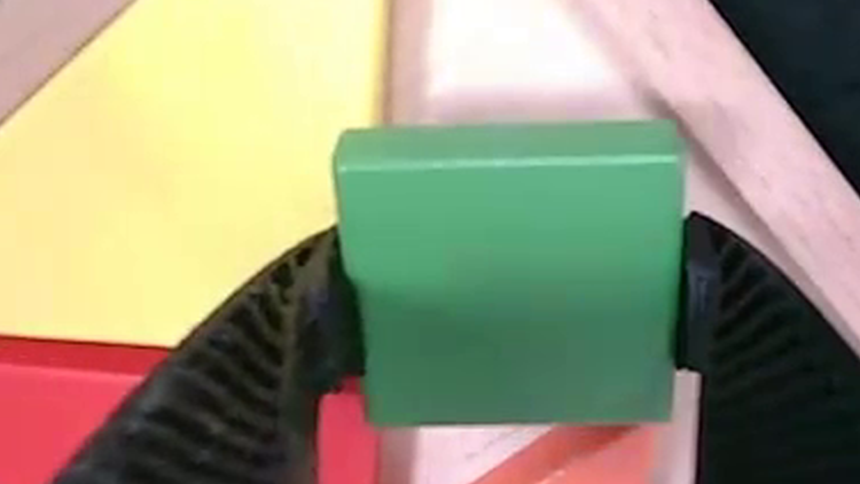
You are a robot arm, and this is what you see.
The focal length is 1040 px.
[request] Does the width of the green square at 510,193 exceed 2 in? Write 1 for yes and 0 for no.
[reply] 0
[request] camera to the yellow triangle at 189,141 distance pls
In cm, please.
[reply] Depth: 12.3 cm.
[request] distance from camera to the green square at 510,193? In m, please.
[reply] It's about 0.111 m away.
